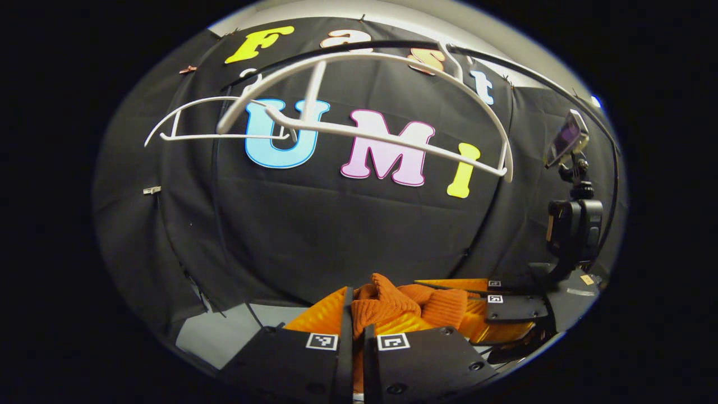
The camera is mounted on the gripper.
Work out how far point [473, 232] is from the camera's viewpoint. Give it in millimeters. 880 mm
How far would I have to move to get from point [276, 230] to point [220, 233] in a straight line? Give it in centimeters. 29.6 cm
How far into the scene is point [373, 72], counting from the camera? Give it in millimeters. 531 mm
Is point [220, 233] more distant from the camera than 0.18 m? yep
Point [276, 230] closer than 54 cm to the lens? nope
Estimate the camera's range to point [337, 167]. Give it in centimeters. 63.6 cm
